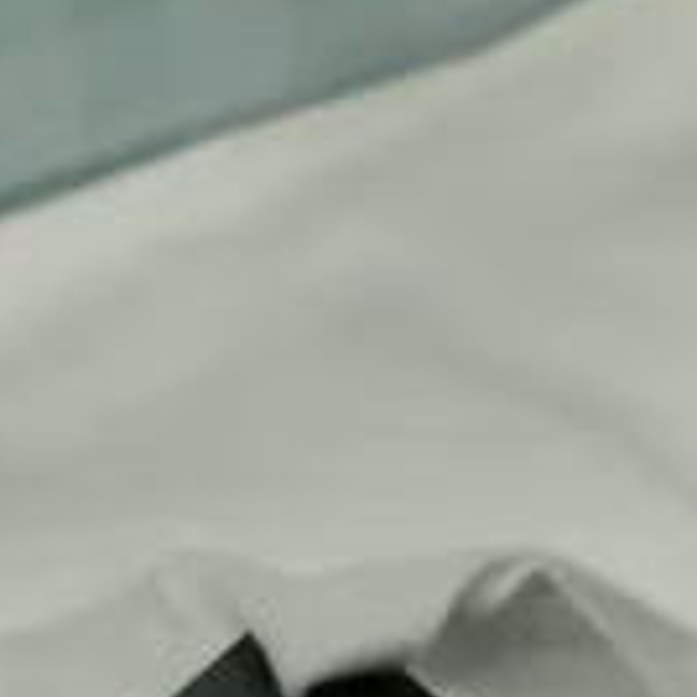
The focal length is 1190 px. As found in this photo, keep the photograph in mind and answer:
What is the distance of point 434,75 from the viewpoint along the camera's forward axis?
0.31 metres

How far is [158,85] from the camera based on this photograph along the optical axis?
35.6cm

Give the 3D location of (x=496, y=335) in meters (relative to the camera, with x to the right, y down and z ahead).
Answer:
(0.037, -0.003, 0.298)

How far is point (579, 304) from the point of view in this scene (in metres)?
0.29

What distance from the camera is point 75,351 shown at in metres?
0.36

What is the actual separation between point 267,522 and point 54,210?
0.12 m

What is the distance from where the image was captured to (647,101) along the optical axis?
11.01 inches

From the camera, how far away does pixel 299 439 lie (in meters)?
0.33

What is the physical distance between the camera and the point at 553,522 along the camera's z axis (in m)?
0.29

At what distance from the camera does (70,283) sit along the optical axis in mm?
365

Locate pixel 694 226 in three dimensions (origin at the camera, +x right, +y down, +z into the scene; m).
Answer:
(0.078, -0.027, 0.275)

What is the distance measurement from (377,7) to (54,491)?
17.4 centimetres

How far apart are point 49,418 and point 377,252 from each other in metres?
0.12

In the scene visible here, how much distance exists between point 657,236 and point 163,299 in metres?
0.14

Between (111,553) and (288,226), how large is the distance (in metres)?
0.11

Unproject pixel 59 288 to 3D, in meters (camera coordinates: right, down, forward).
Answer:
(-0.089, -0.019, 0.366)

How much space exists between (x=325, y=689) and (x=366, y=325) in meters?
0.17

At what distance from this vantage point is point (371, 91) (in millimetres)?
317
